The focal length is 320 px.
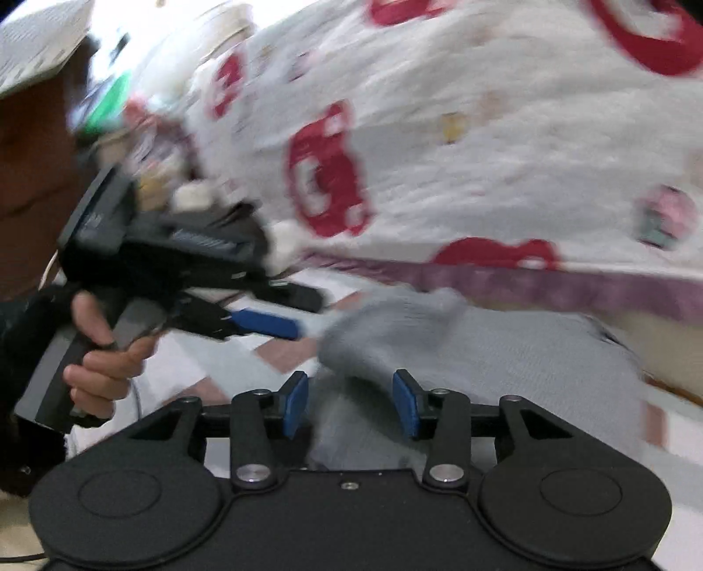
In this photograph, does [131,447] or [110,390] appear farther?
[110,390]

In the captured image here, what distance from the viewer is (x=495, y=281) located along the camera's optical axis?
0.40 m

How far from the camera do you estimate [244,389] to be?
0.33m

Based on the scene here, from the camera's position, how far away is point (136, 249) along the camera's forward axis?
146 mm

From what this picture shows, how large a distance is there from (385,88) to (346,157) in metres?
0.13

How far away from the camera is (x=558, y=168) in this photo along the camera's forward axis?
283mm

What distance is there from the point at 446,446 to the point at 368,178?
47.2 cm

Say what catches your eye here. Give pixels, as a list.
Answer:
- grey garment (505,352)

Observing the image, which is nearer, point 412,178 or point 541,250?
point 541,250

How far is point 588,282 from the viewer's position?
0.989ft

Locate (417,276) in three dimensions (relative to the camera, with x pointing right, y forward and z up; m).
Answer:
(0.106, 0.485, 0.036)

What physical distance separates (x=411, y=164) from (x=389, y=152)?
0.133 ft

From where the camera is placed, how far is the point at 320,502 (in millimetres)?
49

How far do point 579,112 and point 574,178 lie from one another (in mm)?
77

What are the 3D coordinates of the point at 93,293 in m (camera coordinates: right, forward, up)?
(-0.151, 0.149, 0.004)

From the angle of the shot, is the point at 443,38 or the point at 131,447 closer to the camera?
the point at 131,447

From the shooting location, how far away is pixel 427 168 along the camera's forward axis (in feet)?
1.33

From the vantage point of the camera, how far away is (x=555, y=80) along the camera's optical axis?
0.24 metres
